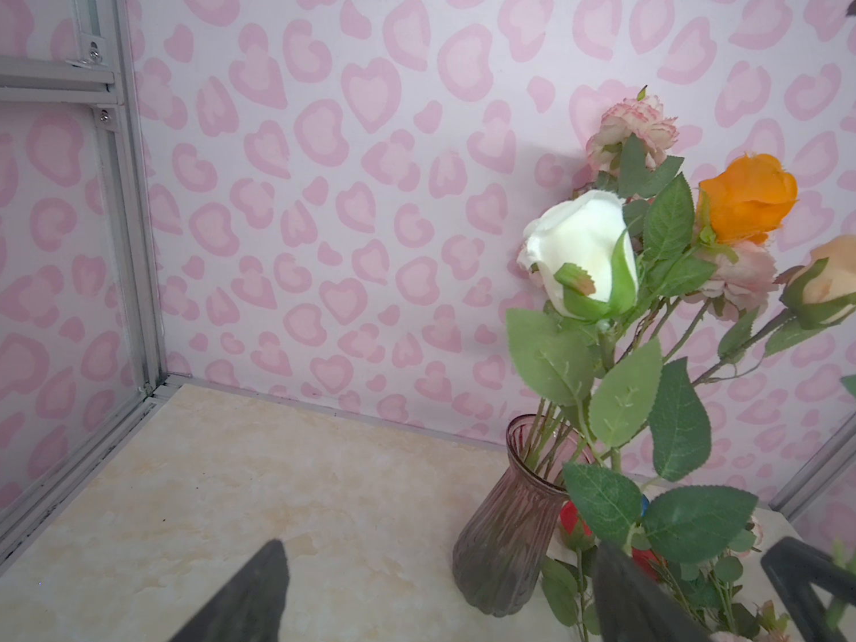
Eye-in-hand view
Question: Should someone who says the ribbed purple vase appears right of the gripper in the wrist camera view be corrected?
A) no
B) yes
Answer: A

Question: Which would survive longer if the image were gradually cropped from the right: the orange rose @ column 746, row 201 or the ribbed purple vase?
A) the orange rose
B) the ribbed purple vase
Answer: B

Question: If the robot's rightward approach in the camera view was meant to end in line with the orange rose @ column 746, row 201, which error did it make, overshot or stopped short?
A) stopped short
B) overshot
Answer: A

